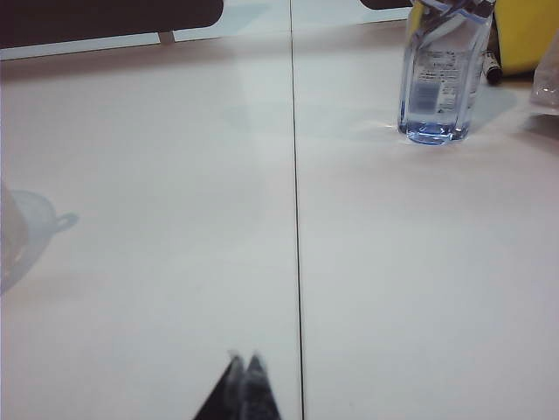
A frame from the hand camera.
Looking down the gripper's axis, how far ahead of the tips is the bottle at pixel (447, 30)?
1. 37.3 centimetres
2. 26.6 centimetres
2
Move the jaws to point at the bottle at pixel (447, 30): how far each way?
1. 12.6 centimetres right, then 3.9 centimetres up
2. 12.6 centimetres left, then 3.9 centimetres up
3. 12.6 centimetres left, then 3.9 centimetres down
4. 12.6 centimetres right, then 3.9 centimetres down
1
